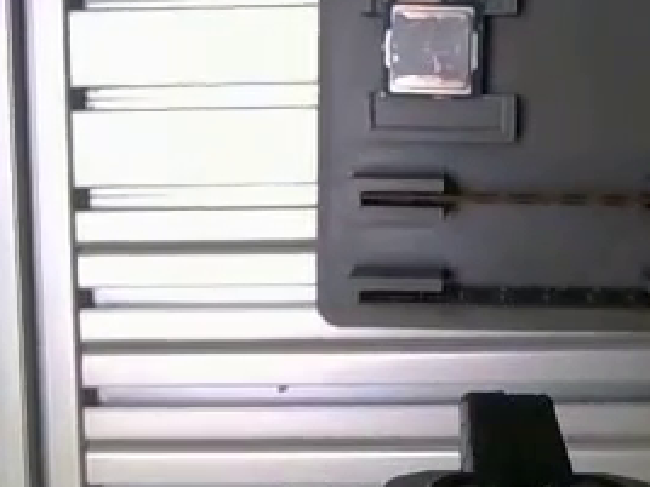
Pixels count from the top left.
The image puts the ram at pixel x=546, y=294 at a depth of 14.2 in.
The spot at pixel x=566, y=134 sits 13.8 in from the camera.
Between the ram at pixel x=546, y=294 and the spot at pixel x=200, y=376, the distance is 5.6 in.
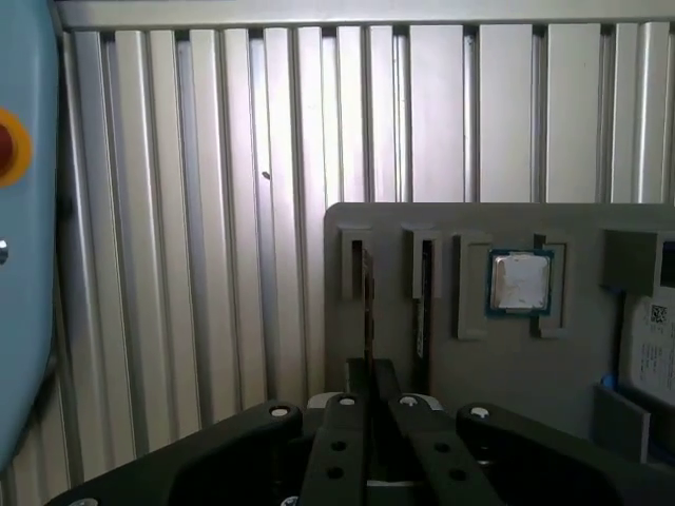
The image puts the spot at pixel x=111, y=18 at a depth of 8.6 in.
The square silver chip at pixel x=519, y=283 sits 8.8 in from the camera.
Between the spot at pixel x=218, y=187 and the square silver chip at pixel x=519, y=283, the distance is 6.7 in.
